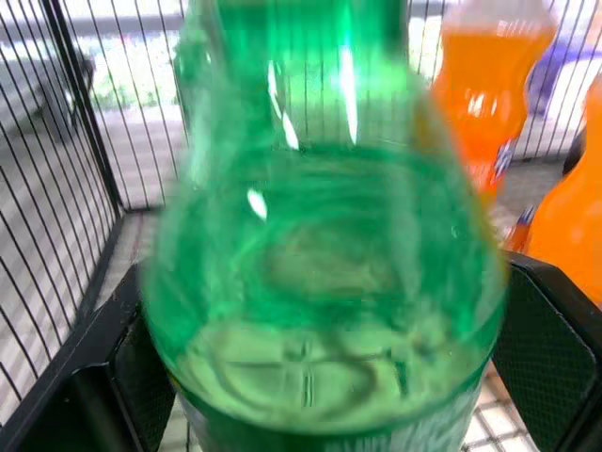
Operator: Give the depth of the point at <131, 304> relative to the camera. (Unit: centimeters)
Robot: 6.8 cm
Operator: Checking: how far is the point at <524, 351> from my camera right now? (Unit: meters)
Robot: 0.073 m
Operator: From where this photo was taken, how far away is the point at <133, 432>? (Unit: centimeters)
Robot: 6.4 cm
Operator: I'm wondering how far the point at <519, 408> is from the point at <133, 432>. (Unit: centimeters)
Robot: 7.4 cm
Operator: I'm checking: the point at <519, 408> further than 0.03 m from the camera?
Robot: Yes
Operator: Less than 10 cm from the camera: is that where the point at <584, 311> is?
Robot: Yes
